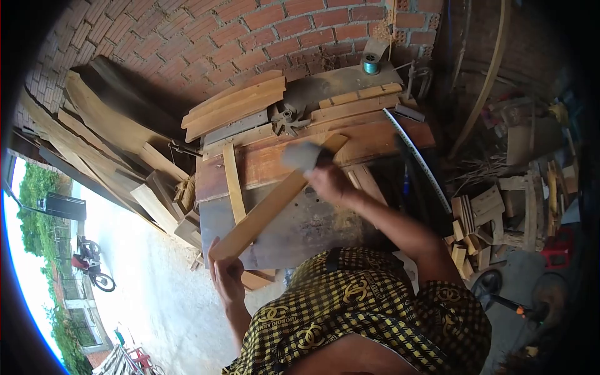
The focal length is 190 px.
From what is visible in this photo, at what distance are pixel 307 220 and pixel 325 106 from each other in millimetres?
397

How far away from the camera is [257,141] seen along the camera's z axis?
0.66 m

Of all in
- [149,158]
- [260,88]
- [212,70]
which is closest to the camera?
[260,88]

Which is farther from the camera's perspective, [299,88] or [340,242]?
[299,88]

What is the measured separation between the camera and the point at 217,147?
2.323 ft

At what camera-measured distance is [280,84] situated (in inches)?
24.84

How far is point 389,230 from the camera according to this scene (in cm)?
35.8

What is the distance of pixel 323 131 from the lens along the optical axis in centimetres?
60.3

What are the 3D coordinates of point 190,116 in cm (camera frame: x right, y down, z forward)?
(-51.2, -33.5, 75.2)

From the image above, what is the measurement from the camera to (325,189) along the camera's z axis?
41.6 cm

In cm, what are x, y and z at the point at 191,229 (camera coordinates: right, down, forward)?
(-63.3, 24.0, 97.7)

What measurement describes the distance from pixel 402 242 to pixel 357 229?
199 mm

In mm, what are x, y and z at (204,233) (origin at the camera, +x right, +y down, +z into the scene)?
(-387, 181, 692)

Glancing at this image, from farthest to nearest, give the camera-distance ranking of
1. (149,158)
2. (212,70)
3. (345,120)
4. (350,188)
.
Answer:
1. (149,158)
2. (212,70)
3. (345,120)
4. (350,188)

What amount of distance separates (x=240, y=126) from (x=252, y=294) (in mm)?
1294

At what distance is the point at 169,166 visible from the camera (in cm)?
103.8

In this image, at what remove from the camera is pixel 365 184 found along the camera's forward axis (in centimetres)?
50.5

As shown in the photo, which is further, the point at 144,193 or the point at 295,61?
the point at 144,193

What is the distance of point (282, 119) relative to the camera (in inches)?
24.87

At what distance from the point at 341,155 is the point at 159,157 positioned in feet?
3.59

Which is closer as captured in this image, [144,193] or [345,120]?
[345,120]

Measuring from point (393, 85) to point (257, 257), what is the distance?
770 millimetres

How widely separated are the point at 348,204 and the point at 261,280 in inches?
47.66
